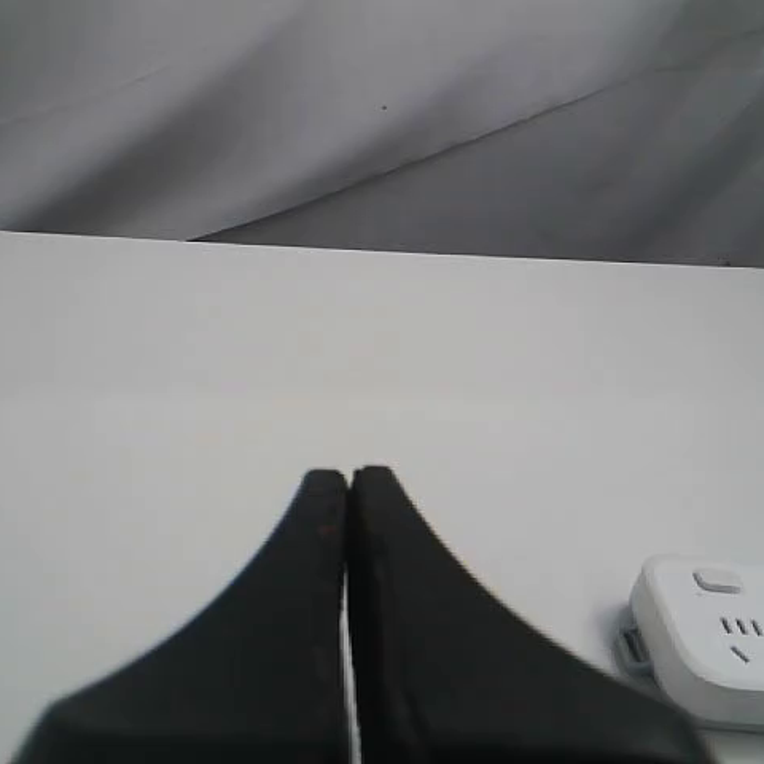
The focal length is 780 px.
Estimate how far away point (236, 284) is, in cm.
63.3
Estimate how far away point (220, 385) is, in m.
0.50
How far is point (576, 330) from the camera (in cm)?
60.7
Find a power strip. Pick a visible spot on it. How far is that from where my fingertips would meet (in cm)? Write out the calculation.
Where the fingertips would meet: at (356, 555), depth ≈ 12.0 cm
Power strip: at (747, 639), depth ≈ 30.7 cm
Forward = object depth − fingertip depth = 30.7 − 12.0 = 18.7 cm
Right of the fingertips ≈ 15.4 cm
Down from the fingertips ≈ 8.2 cm
Straight-line distance = √(forward² + right² + down²) = √(18.7² + 15.4² + 8.2²) = 25.6 cm
